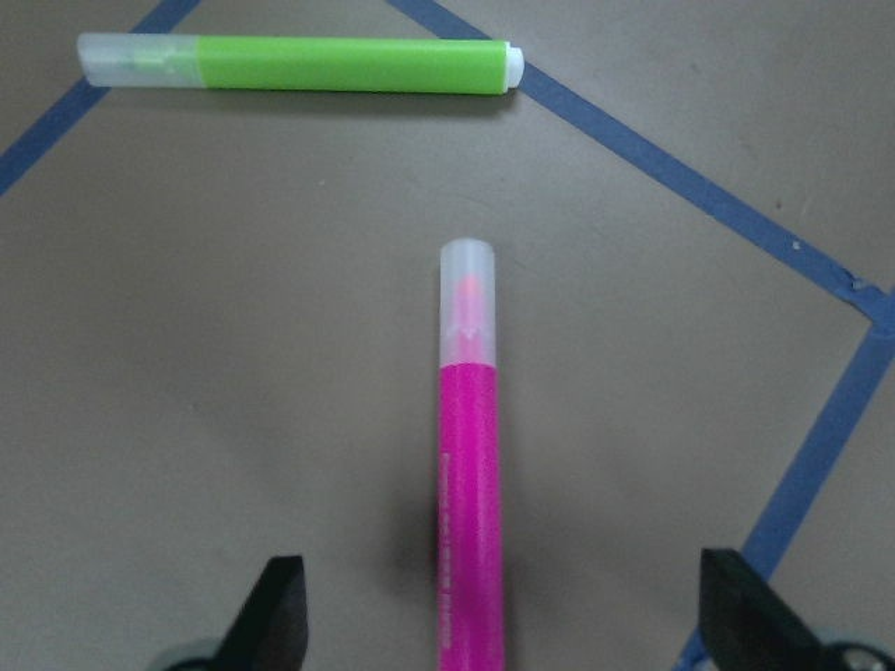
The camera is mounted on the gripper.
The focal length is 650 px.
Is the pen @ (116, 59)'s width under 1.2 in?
yes
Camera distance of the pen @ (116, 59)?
It's 19.4 cm away.
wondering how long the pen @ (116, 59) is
Maybe 13.4 cm.
